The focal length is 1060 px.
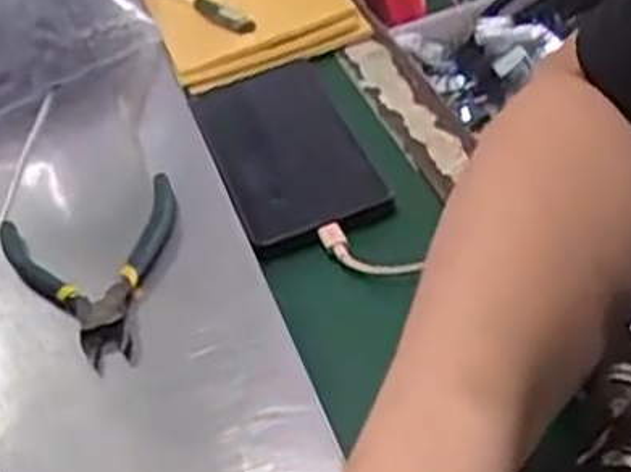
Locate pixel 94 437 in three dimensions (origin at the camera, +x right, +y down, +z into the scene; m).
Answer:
(-0.092, 0.084, 0.443)

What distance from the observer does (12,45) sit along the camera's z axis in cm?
65.1

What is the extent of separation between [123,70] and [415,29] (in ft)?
3.125

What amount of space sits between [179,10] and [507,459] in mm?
545

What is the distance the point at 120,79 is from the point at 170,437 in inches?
13.10

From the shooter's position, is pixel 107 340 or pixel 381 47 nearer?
pixel 107 340

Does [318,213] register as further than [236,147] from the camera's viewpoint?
No

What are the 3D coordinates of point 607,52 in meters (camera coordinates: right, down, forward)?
(0.112, -0.070, 0.402)

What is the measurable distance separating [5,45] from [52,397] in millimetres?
270

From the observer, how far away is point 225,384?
45.2 cm

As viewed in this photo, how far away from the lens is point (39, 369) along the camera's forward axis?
48.1 centimetres

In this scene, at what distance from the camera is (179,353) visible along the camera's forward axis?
46.6 centimetres

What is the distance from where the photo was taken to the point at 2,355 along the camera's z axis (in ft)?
1.643

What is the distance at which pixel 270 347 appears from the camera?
463 mm

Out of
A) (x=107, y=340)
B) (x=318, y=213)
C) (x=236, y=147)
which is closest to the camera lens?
(x=107, y=340)

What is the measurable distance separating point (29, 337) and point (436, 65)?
1.154 metres

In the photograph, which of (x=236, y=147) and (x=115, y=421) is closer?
(x=115, y=421)

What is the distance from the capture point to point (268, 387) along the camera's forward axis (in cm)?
44.7

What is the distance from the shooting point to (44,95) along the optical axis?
0.670 metres

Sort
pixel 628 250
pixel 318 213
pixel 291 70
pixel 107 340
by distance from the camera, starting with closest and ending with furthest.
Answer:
pixel 628 250, pixel 107 340, pixel 318 213, pixel 291 70

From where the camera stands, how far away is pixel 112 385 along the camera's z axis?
46.3 cm

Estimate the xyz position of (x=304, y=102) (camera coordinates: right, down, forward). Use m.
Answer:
(-0.007, -0.082, 0.658)

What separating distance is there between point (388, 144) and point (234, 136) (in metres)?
0.090
